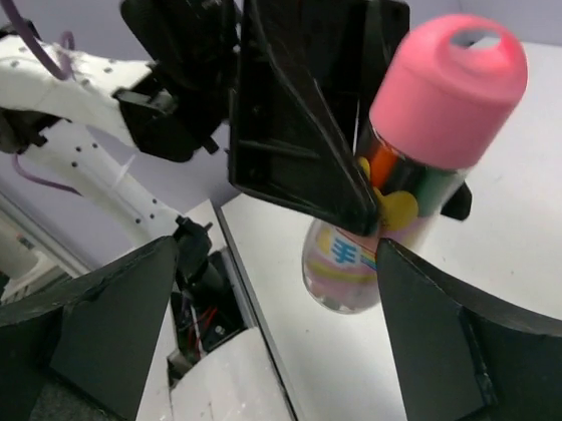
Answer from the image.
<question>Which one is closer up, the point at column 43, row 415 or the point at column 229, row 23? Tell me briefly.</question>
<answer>The closer one is the point at column 43, row 415.</answer>
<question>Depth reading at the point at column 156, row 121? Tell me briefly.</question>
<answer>Somewhere near 29.6 centimeters.</answer>
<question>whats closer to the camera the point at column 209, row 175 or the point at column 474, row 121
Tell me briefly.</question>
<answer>The point at column 474, row 121, I think.</answer>
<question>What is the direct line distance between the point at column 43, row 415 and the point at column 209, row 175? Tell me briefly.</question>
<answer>Looks like 79.6 centimeters.</answer>
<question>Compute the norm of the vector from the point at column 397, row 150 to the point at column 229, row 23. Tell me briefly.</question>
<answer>roughly 16.8 centimeters</answer>
